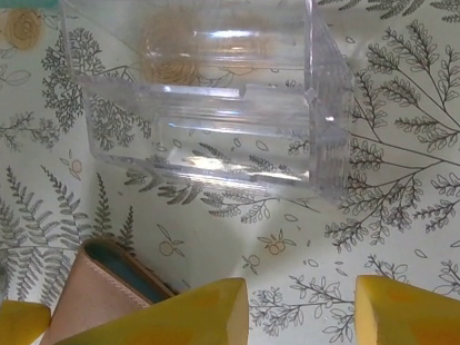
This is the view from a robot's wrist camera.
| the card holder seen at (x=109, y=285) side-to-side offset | left: 10 centimetres |
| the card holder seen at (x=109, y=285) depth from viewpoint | 23 centimetres |
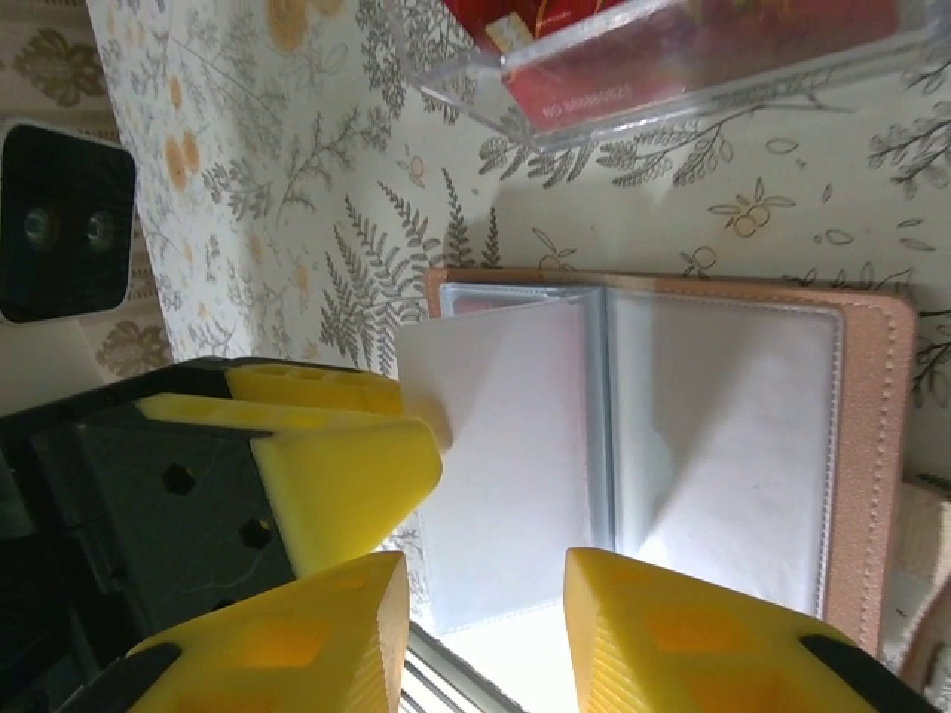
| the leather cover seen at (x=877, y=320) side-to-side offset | right: 8 centimetres |
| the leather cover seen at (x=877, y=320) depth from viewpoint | 11 centimetres |
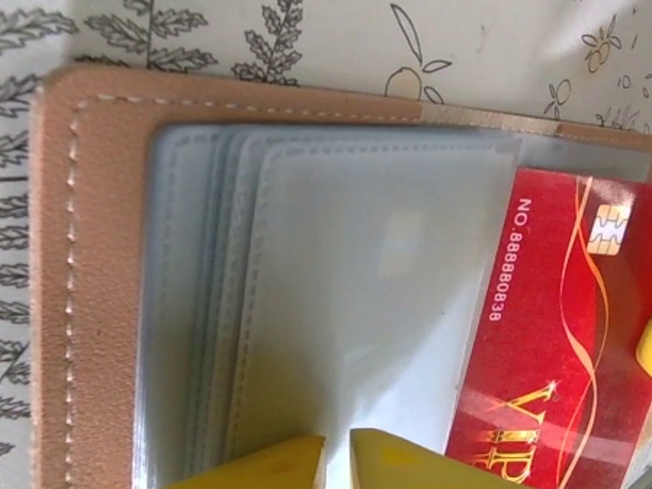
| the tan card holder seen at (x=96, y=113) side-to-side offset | left: 3 centimetres |
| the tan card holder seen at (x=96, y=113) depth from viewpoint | 6 centimetres |
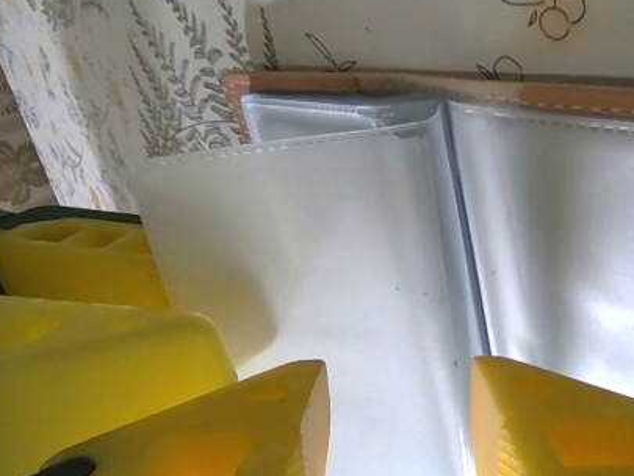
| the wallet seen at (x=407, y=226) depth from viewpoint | 11 centimetres |
